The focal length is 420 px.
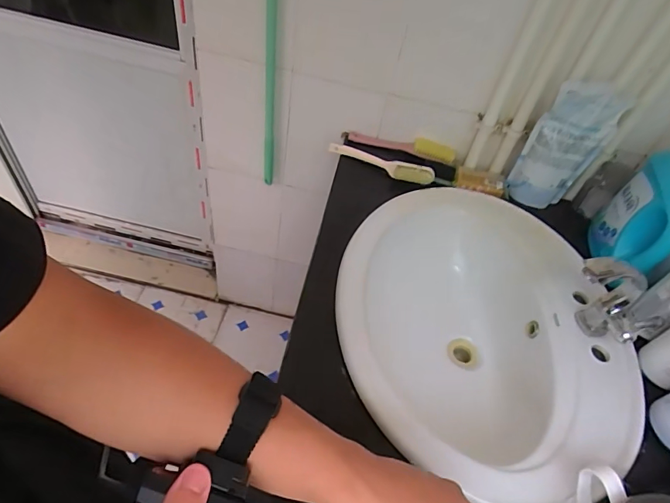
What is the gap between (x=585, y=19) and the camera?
2.133 ft

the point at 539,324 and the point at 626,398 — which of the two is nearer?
the point at 626,398

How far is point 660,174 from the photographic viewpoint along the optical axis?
25.07 inches

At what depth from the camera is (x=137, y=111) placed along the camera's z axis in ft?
3.870

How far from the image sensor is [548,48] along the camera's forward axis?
69.0 centimetres

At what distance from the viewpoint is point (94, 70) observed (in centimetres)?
111.4

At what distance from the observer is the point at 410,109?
85.2cm

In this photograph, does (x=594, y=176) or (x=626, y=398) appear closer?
(x=626, y=398)

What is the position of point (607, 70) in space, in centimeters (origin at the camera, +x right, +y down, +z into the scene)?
(45.0, -29.9, 70.2)

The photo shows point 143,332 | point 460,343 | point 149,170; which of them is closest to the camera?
point 143,332

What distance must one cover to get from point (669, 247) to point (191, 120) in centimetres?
107.6

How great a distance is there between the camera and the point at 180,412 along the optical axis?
262 millimetres

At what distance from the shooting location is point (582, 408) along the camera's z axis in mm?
580

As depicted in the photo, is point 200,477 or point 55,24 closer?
point 200,477

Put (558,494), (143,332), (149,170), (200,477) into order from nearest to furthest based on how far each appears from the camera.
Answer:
(200,477) < (143,332) < (558,494) < (149,170)

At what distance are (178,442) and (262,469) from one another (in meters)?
0.054

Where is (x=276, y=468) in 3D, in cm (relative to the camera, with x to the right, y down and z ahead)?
(-3.6, 13.5, 26.4)

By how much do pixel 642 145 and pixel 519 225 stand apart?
278 millimetres

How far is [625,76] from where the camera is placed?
70.0cm

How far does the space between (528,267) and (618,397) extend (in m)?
0.230

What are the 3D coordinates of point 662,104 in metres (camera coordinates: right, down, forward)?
(0.554, -0.248, 0.718)

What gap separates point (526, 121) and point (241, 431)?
2.443 ft

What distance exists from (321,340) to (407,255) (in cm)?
23.0
